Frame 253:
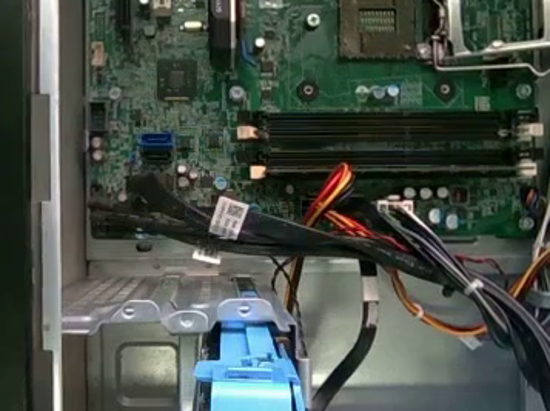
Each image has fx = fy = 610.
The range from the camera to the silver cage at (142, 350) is 13 in.
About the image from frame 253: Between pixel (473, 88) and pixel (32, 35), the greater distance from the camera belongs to pixel (473, 88).
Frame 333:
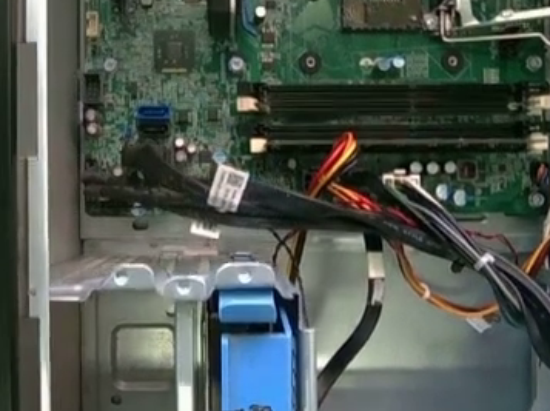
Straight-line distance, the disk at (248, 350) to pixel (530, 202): 8 in.
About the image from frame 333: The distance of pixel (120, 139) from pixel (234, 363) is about 7 in.
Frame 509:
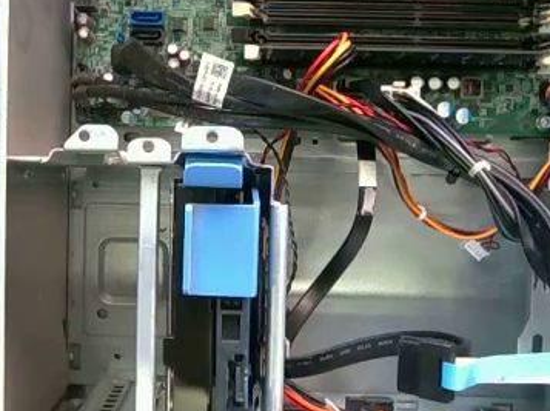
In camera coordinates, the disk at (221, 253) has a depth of 7 in.
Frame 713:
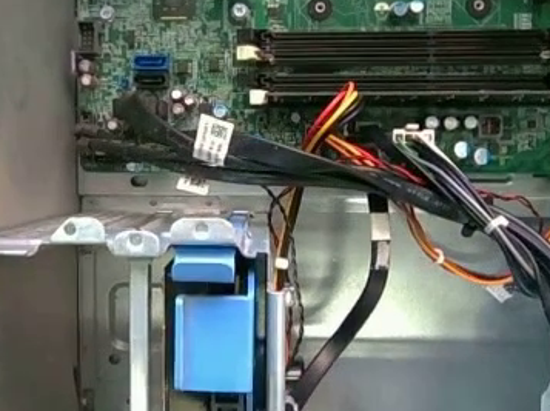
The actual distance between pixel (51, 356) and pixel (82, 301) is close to 2 in.
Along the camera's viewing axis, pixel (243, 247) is 7 in out.
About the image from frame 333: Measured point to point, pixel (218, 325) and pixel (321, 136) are 6 in apart.
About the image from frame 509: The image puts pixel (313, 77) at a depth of 10 in.
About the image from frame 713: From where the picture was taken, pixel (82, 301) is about 12 in away.
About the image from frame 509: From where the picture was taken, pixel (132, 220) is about 13 in away.
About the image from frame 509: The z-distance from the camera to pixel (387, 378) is 13 in.
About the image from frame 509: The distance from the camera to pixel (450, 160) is 10 in.
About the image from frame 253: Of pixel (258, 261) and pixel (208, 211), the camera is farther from pixel (258, 261).
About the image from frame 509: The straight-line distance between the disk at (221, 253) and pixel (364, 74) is 7 in.
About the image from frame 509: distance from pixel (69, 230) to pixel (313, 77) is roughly 6 in
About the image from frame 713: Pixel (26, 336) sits 9 in from the camera.
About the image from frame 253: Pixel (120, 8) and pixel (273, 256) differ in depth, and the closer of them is pixel (273, 256).
